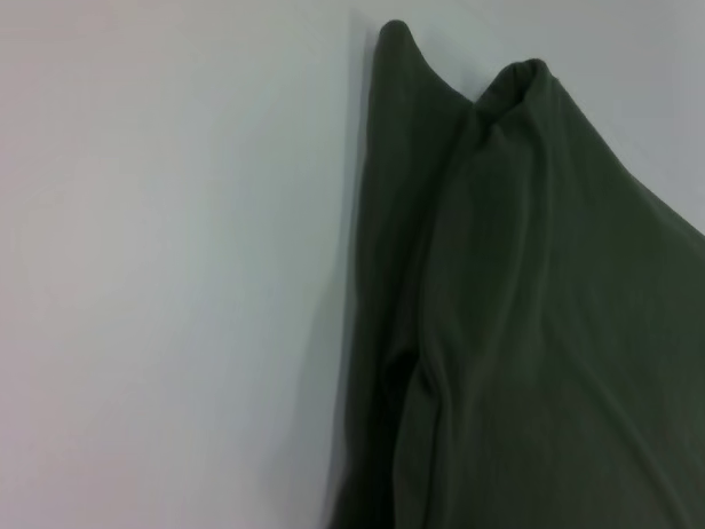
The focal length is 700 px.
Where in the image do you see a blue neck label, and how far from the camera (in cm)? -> Not in view.
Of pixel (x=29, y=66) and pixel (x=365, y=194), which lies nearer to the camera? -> pixel (x=29, y=66)
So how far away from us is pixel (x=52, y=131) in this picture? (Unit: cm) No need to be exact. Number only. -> 19
